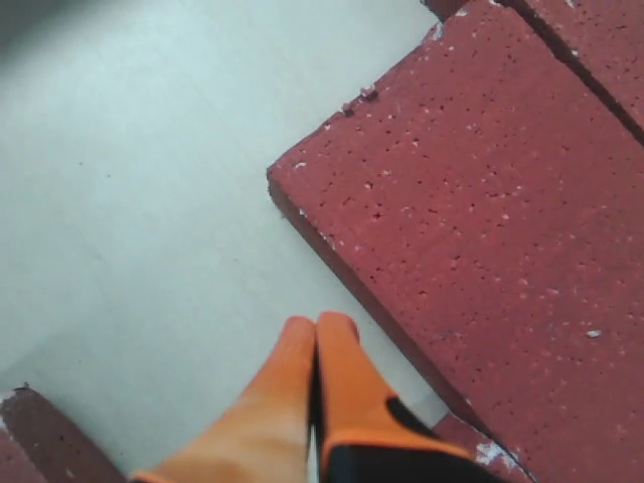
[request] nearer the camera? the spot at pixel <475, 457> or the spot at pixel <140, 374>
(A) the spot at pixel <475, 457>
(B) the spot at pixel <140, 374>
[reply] A
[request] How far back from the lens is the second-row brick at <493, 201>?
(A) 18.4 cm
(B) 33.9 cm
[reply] A
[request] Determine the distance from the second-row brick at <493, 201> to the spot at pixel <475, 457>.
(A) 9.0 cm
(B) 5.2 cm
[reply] A
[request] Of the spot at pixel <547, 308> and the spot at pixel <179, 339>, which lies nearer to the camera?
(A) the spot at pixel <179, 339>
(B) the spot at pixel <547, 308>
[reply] B
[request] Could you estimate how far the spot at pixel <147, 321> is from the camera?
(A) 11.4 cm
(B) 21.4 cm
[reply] B
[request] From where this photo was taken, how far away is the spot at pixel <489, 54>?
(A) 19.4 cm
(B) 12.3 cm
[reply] A
